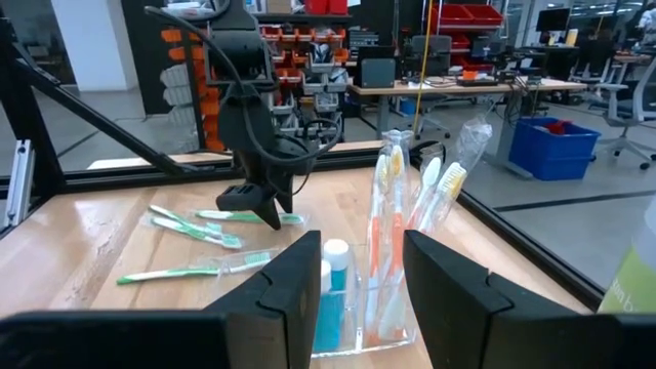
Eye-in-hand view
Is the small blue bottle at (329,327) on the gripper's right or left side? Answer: left
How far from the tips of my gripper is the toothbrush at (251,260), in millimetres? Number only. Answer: 343
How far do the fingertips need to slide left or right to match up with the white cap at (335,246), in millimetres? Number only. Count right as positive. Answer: -7
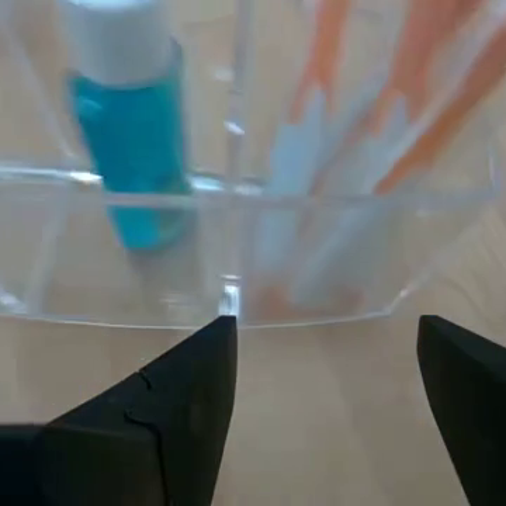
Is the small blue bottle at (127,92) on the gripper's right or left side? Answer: left
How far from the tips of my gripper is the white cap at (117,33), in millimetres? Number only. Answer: 85
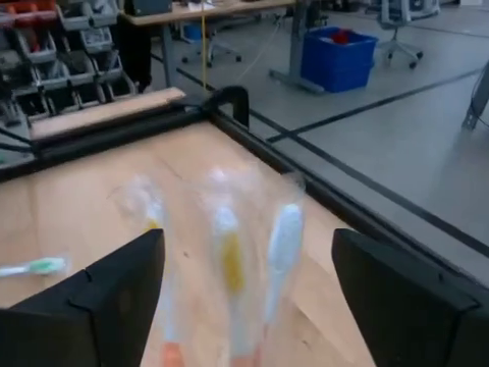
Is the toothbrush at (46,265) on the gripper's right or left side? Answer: left
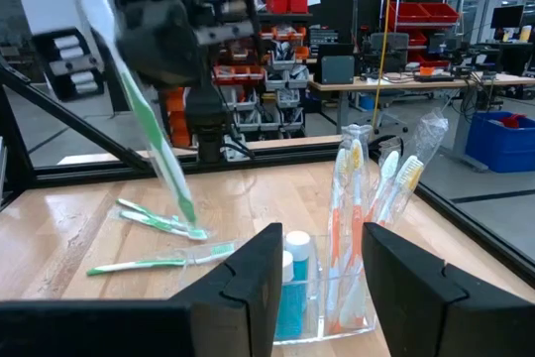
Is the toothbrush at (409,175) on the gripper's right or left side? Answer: right
